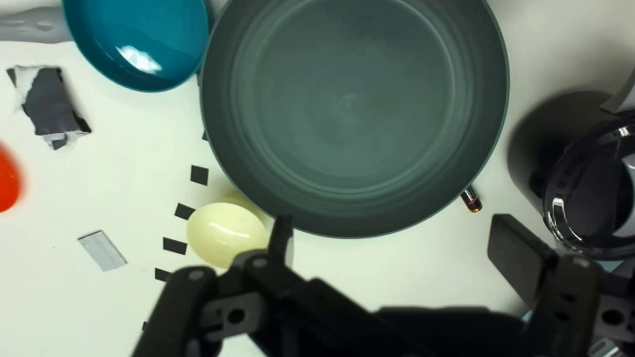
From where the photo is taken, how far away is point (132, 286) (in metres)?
0.455

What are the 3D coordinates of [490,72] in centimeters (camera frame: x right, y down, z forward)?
(13.7, -8.7, 29.3)

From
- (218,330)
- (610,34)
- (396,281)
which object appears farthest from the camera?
(396,281)

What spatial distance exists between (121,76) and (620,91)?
1.269ft

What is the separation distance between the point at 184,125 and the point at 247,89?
76 millimetres

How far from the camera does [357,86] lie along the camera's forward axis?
0.324m

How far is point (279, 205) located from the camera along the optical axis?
1.180 ft

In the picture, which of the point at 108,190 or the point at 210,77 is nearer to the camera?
the point at 210,77

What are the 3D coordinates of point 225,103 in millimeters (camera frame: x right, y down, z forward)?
(-82, -67, 319)

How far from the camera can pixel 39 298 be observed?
47.0 cm

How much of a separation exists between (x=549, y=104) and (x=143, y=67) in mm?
360

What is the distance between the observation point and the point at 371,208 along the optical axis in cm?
37.2

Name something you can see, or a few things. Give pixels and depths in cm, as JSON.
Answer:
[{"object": "cream bowl", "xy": [225, 233], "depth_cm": 39.1}]

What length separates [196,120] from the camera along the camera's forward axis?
1.138 ft

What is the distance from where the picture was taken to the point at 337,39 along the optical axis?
1.001ft

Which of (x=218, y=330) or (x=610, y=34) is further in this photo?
(x=610, y=34)

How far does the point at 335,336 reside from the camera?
79 mm

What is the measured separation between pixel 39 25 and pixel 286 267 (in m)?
0.327
